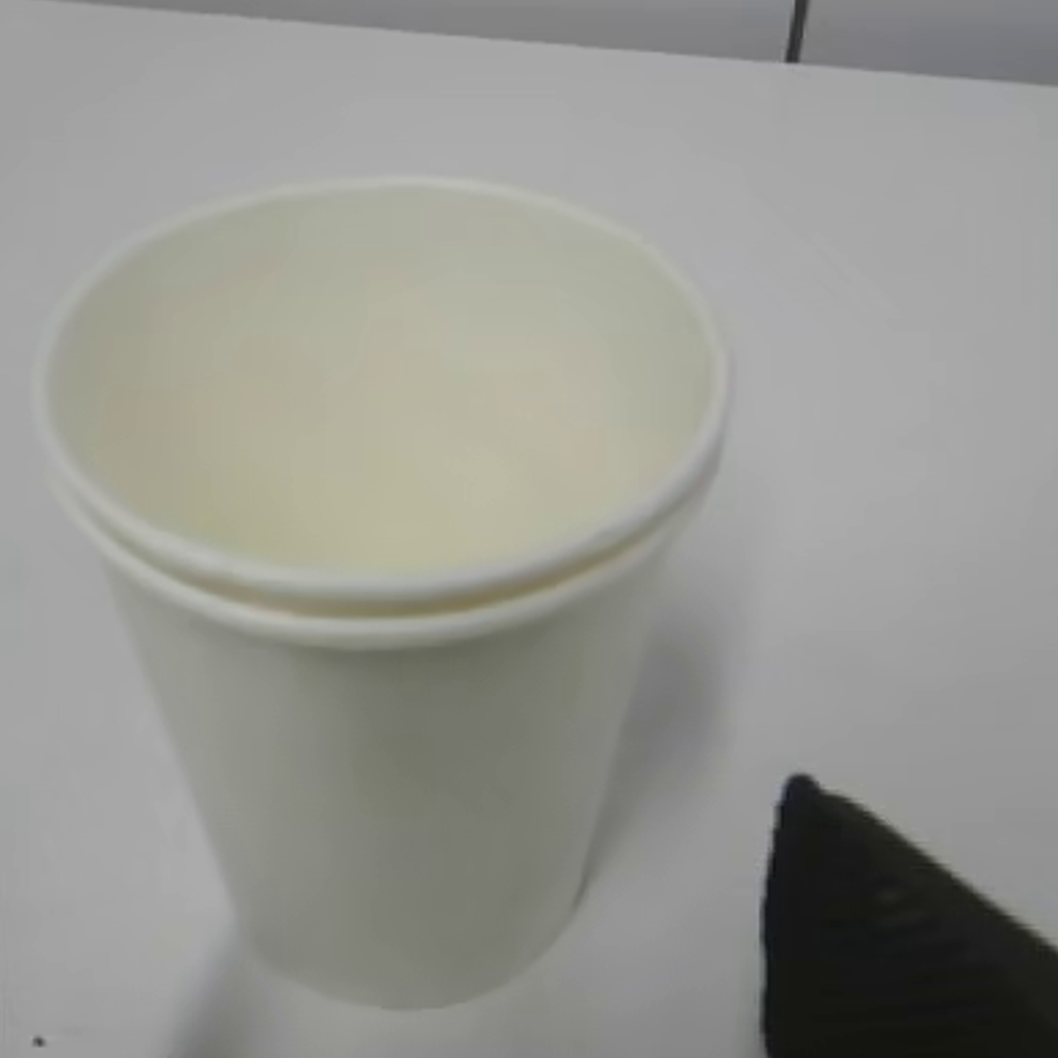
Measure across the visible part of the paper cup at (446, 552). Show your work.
Physical span: about 9.6 cm
Edges: (292, 189), (582, 873)
Span in the image = sqrt((582 - 292)^2 + (873 - 189)^2) = 743 px
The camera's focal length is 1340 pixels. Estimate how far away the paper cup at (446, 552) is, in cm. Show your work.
Distance = focal length * physical span / span in the image = 1340 * 9.6 / 743 = 17.3 cm
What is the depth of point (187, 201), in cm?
35.4
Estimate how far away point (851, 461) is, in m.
0.263
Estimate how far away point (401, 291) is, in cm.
16.5
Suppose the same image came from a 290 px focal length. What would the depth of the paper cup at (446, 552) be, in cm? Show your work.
Distance = focal length * physical span / span in the image = 290 * 9.6 / 743 = 3.7 cm
